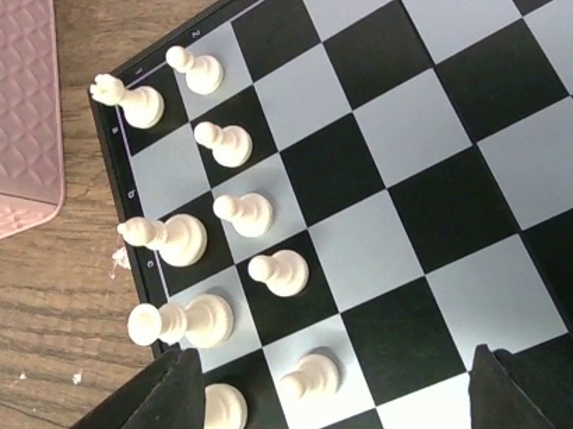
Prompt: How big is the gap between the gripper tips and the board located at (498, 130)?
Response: ~10.9 cm

